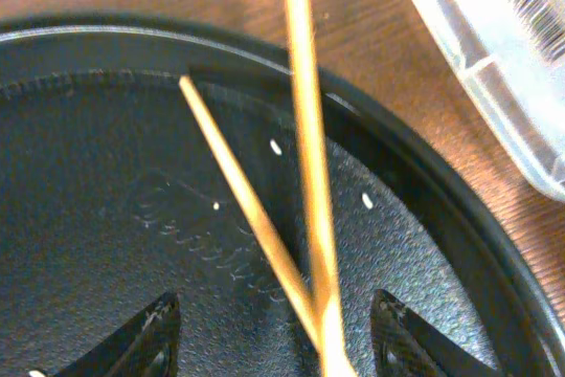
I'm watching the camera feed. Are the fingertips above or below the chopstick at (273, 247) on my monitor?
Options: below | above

below

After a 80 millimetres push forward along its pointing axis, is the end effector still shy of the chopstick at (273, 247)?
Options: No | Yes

No

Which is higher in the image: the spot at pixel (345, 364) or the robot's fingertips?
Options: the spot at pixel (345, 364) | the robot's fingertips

the robot's fingertips

